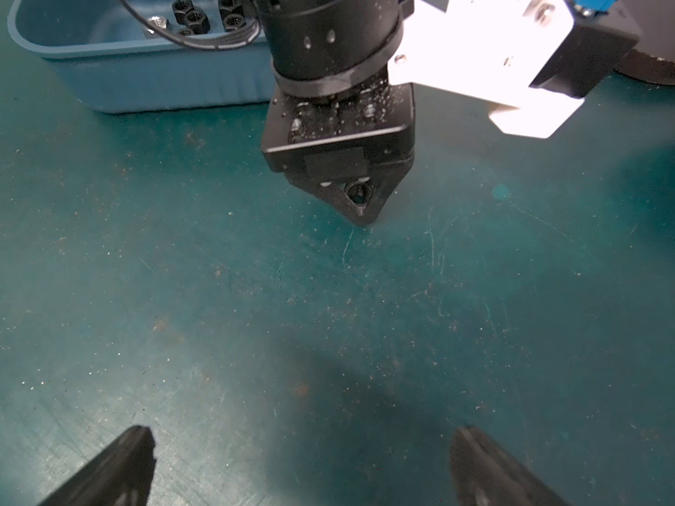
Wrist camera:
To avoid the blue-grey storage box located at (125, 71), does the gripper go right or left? Right.
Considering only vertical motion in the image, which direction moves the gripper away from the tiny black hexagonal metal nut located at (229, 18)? Down.
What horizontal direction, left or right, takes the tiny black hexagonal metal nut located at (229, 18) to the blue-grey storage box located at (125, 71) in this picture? Left.
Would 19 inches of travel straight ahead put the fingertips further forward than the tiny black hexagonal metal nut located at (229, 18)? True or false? True.
